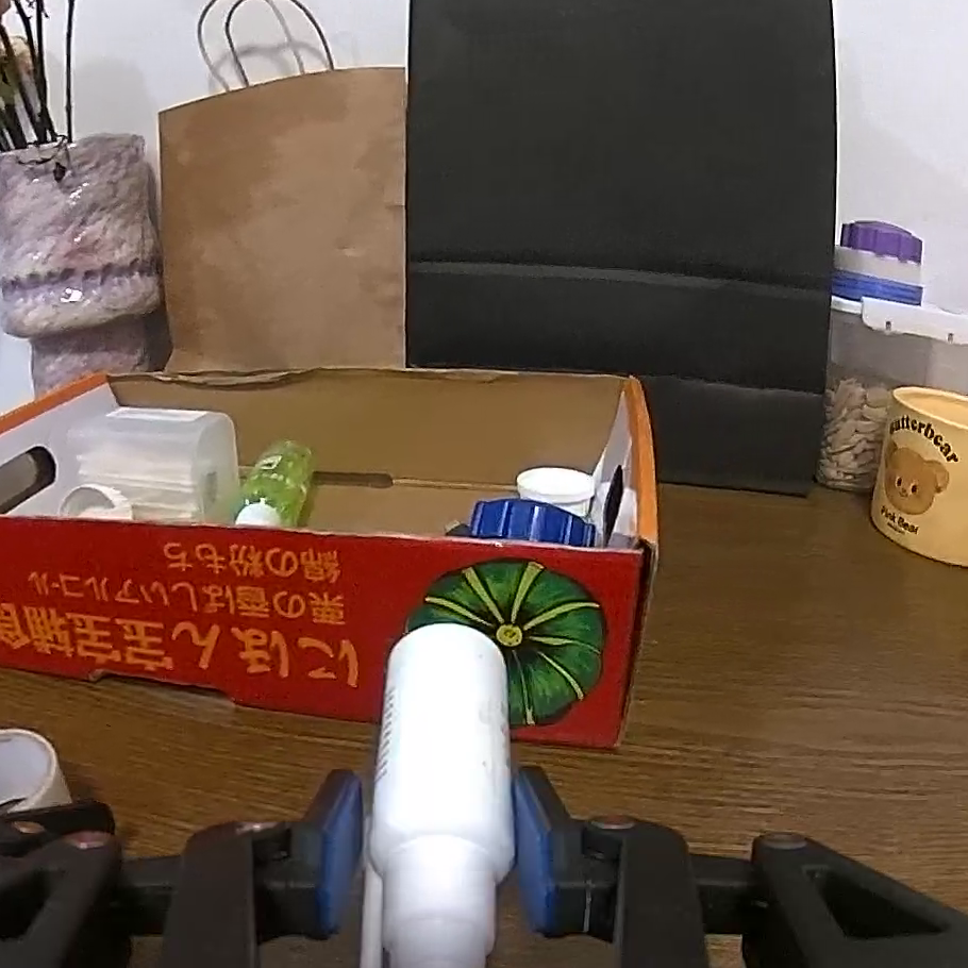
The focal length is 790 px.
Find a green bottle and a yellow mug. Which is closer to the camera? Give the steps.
Green bottle: at (277, 488), depth ≈ 38.1 cm
Yellow mug: at (963, 464), depth ≈ 33.9 cm
Compare the depths: 33.9 < 38.1
Answer: yellow mug
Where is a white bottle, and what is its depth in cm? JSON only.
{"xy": [443, 844], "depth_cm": 12.4}
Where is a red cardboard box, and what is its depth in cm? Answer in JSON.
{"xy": [271, 618], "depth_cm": 24.6}
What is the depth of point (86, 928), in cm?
7.1
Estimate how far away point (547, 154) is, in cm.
40.2
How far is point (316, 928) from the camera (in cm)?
9.3
